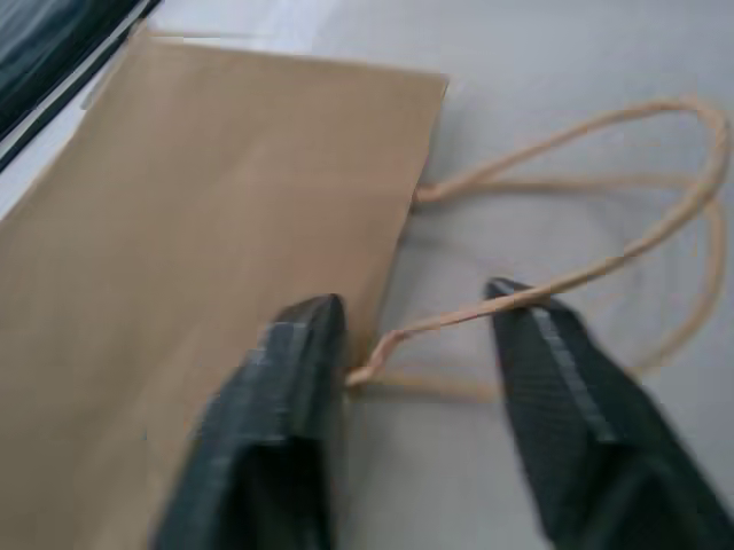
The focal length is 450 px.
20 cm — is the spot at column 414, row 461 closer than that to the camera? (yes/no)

yes

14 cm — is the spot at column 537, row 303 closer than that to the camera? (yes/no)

yes

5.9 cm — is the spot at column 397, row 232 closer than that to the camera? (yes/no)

no

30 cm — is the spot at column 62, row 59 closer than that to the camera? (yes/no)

no

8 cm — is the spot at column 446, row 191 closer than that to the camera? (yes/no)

no

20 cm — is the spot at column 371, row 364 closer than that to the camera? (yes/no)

yes

